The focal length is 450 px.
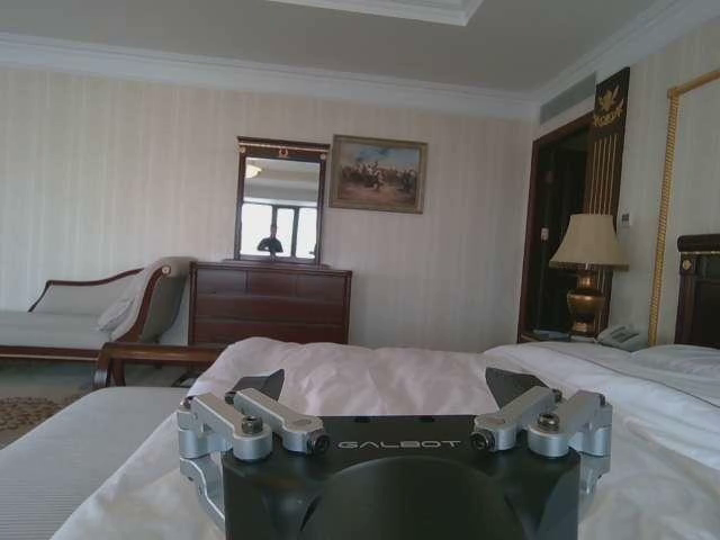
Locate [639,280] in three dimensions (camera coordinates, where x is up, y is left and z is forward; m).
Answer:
(-0.025, -1.580, 2.520)

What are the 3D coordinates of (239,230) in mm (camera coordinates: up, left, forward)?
(371, 989, 3560)

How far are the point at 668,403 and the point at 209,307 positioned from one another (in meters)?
2.77

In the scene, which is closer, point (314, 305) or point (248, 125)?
point (314, 305)

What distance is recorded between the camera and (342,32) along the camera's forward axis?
298.2cm

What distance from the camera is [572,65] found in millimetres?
3252

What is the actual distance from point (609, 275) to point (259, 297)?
2.34m

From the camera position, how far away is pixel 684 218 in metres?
2.25

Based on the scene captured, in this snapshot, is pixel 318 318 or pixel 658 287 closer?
pixel 658 287

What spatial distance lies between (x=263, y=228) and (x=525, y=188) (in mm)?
2300

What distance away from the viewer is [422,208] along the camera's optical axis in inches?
149.68

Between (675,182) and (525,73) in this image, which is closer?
(675,182)

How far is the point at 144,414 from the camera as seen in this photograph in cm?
137.3

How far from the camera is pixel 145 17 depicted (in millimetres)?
2897

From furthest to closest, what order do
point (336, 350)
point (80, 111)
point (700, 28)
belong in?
point (80, 111) → point (700, 28) → point (336, 350)

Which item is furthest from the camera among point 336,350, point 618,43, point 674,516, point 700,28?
point 618,43

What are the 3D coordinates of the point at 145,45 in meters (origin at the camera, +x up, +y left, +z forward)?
(1.723, 1.618, 3.286)

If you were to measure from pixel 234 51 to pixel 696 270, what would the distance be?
3.29m

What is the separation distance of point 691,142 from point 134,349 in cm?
277.1

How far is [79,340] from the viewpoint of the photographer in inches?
110.20

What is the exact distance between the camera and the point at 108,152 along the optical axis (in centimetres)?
344.8

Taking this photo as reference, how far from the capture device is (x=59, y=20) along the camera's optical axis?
9.825 feet

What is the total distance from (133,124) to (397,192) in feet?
7.14
